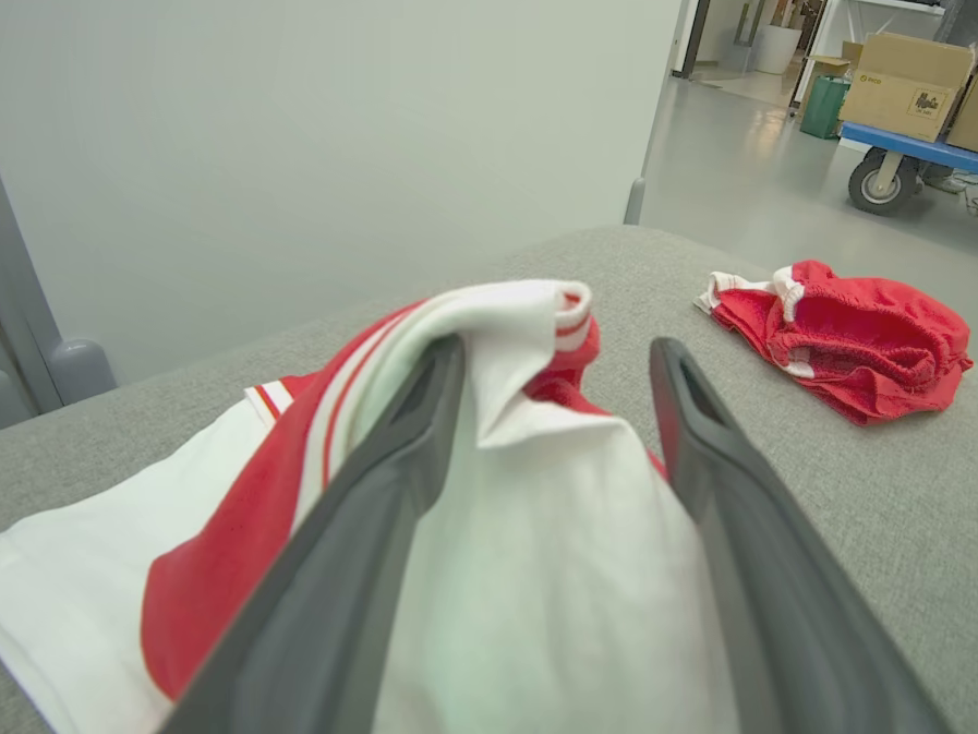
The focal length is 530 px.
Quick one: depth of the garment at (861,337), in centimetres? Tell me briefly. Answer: Approximately 33.9 centimeters.
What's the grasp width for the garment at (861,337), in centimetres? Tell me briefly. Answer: 8.2 centimeters
